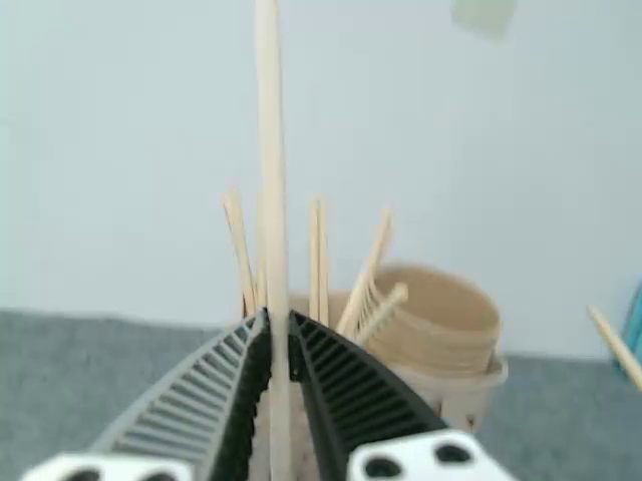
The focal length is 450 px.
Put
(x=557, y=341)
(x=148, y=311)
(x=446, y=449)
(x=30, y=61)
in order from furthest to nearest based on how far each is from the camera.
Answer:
(x=557, y=341), (x=148, y=311), (x=30, y=61), (x=446, y=449)

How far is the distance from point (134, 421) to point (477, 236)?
1.501 feet

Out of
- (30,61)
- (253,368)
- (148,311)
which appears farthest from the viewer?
(148,311)

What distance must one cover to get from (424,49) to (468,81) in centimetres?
5.3

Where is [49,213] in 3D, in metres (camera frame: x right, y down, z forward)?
(-0.244, -0.026, 0.410)

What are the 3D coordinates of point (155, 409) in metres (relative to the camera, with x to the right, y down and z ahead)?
(-0.031, 0.031, 0.085)

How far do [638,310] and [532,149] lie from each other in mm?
263

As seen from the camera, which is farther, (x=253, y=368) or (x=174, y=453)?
(x=253, y=368)

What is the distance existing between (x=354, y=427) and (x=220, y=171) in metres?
0.36

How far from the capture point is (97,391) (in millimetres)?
380

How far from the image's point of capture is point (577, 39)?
0.42 metres

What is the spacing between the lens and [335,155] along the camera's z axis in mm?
429

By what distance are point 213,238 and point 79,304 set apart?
0.15 metres

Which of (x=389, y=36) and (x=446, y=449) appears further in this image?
(x=389, y=36)

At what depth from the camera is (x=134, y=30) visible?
1.172ft

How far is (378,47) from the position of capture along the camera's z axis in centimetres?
39.4

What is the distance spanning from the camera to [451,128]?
43.6 cm

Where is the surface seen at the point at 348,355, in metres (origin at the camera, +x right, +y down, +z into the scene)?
(0.007, 0.025, 0.102)

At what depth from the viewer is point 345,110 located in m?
0.41

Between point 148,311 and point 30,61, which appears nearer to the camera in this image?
point 30,61

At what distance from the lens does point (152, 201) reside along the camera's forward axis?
0.42 meters

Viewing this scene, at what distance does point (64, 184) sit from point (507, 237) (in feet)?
1.45

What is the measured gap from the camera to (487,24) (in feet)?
1.32
